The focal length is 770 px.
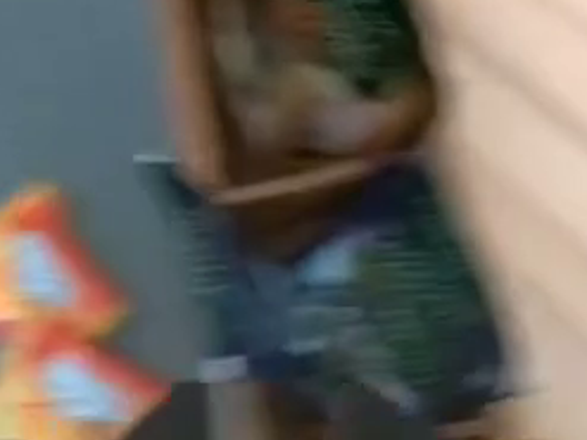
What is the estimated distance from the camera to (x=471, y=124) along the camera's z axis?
0.271 meters

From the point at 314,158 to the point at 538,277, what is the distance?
87 millimetres

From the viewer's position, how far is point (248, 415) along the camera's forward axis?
0.690 ft

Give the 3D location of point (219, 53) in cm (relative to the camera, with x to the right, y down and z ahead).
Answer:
(-2.3, -5.0, 23.7)

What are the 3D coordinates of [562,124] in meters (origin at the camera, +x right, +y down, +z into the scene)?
(0.087, -0.030, 0.267)

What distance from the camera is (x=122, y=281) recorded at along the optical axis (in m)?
0.274

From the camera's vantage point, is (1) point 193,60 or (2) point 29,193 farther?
(2) point 29,193

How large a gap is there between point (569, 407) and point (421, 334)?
0.267ft

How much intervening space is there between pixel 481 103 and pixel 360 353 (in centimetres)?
11.3

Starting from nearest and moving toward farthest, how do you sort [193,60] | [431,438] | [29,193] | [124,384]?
[431,438]
[193,60]
[124,384]
[29,193]

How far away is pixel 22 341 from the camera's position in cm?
26.9

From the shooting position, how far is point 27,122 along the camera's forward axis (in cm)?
29.5

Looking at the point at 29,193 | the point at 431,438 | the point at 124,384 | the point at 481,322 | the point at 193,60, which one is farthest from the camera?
the point at 29,193

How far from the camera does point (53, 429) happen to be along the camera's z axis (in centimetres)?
25.8

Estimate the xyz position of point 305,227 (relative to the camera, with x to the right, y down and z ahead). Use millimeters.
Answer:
(3, 2, 224)

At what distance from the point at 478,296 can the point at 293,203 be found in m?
0.062

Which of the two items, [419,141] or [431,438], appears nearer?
[431,438]

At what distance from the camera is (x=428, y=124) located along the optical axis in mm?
206

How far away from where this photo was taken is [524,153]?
267 mm

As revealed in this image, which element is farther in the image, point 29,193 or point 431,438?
point 29,193

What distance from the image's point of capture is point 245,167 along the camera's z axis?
23.1 centimetres

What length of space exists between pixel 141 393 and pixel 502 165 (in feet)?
0.472

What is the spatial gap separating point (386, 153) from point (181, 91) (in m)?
0.067
